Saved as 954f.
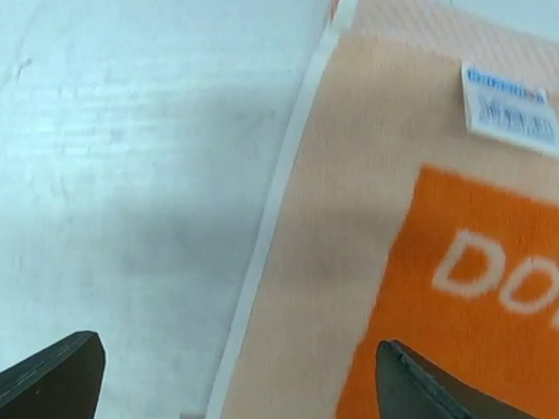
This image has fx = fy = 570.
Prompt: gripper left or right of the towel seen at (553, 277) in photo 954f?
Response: left

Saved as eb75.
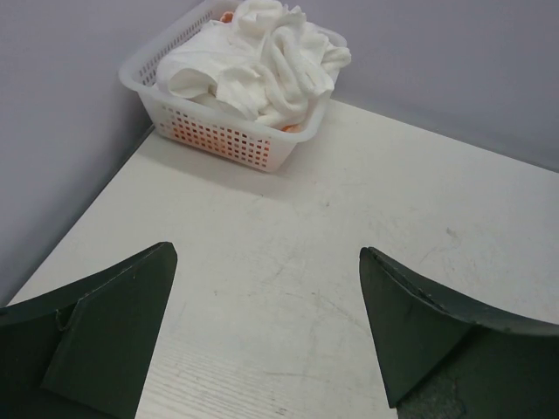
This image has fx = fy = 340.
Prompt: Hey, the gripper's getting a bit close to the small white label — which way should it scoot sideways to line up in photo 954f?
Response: right

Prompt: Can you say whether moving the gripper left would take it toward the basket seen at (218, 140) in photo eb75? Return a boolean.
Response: true

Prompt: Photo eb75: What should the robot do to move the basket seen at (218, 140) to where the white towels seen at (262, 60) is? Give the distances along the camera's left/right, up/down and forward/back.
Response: 6.0 centimetres to the right, 10.9 centimetres up and 0.1 centimetres back

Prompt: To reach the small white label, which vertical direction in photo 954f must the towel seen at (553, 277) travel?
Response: up

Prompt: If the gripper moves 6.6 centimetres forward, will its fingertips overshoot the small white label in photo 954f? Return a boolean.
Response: false

